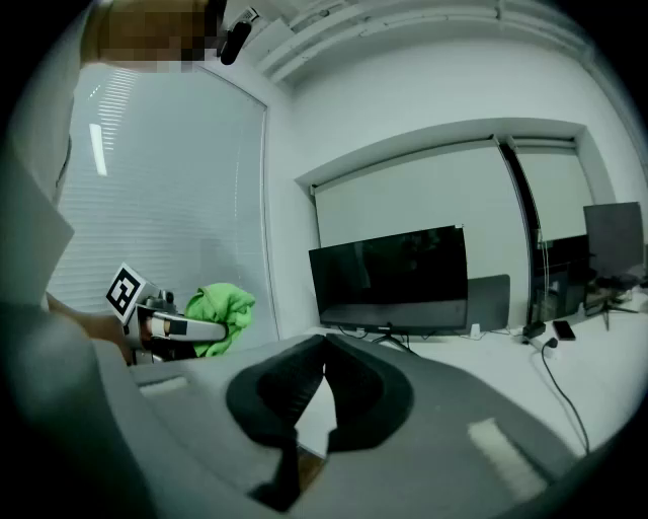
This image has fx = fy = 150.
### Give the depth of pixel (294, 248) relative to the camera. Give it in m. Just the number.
0.947

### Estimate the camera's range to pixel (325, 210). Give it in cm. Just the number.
107.0

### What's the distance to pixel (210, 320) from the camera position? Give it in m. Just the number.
0.177

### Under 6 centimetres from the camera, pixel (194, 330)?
No

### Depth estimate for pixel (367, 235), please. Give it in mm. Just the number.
913

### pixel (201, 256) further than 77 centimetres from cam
No

